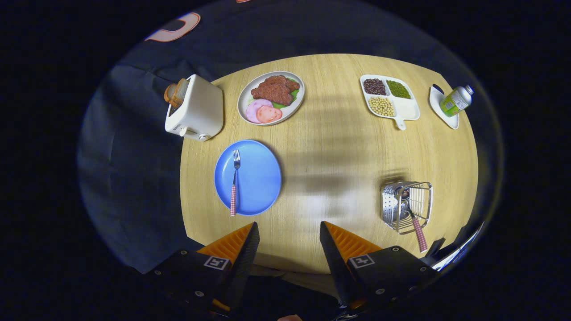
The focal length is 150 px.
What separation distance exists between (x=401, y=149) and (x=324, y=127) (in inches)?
7.74

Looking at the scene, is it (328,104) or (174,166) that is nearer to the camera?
(328,104)

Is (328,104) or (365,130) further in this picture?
(328,104)

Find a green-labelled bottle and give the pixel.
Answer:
(456, 100)

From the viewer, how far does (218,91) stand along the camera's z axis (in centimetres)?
40.8

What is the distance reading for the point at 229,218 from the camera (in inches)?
15.40

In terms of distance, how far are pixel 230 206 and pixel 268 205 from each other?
0.393ft

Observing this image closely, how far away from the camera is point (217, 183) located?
380 millimetres

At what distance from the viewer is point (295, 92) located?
0.347 metres

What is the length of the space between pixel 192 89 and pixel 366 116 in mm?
463

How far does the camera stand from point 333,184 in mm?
310

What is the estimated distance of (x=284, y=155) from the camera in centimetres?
35.1

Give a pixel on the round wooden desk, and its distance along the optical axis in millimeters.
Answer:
[339, 152], 311 millimeters

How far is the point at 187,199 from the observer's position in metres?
0.467

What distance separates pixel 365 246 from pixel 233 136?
428 millimetres

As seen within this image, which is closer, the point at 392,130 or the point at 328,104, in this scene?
the point at 392,130

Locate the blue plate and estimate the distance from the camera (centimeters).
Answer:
[258, 179], 35.8 centimeters

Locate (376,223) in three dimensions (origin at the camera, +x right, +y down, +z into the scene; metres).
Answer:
(0.200, 0.149, 0.268)

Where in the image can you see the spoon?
(418, 232)

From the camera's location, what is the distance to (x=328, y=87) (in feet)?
1.082

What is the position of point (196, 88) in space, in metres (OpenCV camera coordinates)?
(-0.266, -0.255, 0.298)
